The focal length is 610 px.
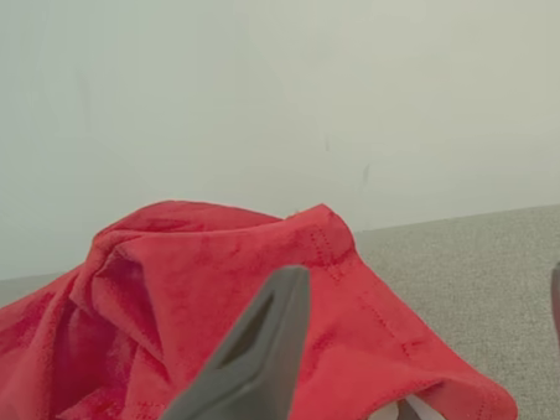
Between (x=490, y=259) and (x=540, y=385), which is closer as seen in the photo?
(x=540, y=385)

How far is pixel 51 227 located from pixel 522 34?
0.563 meters

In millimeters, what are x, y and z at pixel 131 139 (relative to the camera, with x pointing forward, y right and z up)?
(714, -147, 72)

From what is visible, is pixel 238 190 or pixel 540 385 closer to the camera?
pixel 540 385

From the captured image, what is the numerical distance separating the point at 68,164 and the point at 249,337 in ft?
2.263

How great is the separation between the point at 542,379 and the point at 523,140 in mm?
381

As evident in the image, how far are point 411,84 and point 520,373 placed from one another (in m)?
0.392

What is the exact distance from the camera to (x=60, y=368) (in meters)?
0.264

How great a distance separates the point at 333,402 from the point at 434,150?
44.0cm

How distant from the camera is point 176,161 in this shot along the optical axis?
70.7cm

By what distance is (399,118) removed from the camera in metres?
0.614

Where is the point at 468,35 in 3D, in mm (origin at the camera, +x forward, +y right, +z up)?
(566, 177, 168)

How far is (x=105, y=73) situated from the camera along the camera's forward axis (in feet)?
2.284

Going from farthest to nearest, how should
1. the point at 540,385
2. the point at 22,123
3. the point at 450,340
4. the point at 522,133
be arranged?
1. the point at 22,123
2. the point at 522,133
3. the point at 450,340
4. the point at 540,385

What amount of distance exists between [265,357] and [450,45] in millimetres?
542

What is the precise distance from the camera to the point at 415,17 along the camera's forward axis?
57.7cm

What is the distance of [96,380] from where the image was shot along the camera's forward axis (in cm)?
27.2

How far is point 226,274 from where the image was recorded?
261 mm

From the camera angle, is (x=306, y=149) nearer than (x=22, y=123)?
Yes

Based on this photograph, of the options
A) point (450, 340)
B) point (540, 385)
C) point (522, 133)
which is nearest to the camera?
point (540, 385)

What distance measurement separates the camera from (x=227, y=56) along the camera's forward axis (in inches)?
25.55

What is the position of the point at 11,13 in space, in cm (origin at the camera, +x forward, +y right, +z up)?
(70.6, -25.3, 19.2)

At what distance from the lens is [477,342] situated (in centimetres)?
29.3
